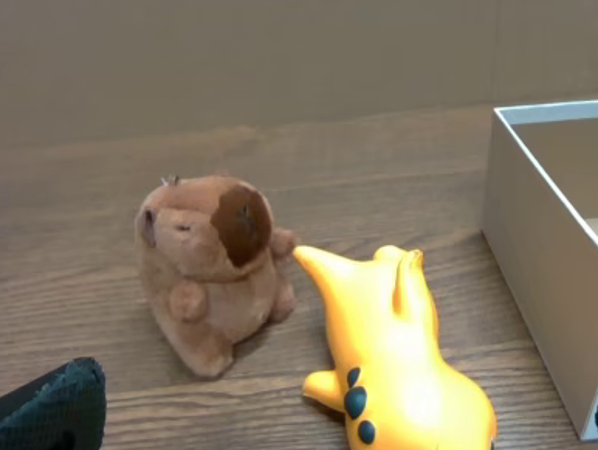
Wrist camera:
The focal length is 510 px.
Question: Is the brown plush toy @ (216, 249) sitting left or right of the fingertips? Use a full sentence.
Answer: Measured against the claw, the brown plush toy @ (216, 249) lies left.

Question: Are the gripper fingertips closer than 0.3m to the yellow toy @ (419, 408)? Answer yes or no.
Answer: yes

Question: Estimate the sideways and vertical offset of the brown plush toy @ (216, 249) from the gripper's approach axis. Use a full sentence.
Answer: Aligning the claw with the brown plush toy @ (216, 249) in the gripper's frame takes 0.072m to the left and 0.061m down.

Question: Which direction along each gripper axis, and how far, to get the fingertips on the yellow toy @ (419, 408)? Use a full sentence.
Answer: Measured from the fingertips in the end effector's frame, the yellow toy @ (419, 408) lies 0.026m to the right, 0.088m down and 0.074m forward.

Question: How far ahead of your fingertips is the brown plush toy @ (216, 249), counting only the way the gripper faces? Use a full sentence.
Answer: Along where the gripper points, the separation between its tips and the brown plush toy @ (216, 249) is 0.152m.

